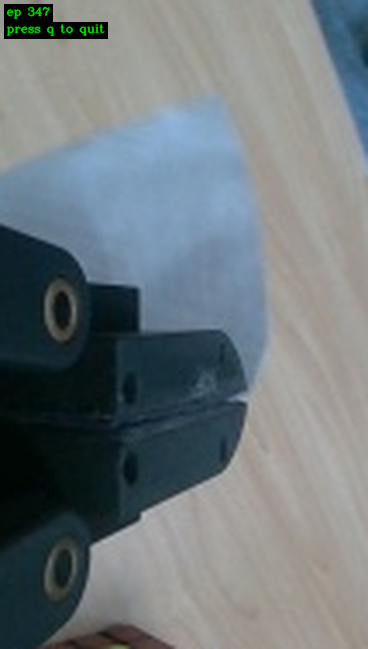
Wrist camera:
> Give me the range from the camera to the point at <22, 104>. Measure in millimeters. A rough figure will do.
Around 342 millimetres
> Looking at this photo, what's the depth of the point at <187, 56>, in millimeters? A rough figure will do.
Around 410 millimetres
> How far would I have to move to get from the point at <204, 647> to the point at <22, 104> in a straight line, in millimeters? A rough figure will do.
Around 295 millimetres
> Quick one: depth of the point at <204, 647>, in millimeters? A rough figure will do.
Around 403 millimetres
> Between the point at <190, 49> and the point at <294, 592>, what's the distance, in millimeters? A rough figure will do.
Around 324 millimetres
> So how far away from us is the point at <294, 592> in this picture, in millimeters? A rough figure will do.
Around 453 millimetres
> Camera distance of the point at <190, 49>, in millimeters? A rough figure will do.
Around 411 millimetres
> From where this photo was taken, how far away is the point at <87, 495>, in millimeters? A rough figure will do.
Around 81 millimetres
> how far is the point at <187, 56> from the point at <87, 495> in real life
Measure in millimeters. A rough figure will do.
Around 368 millimetres
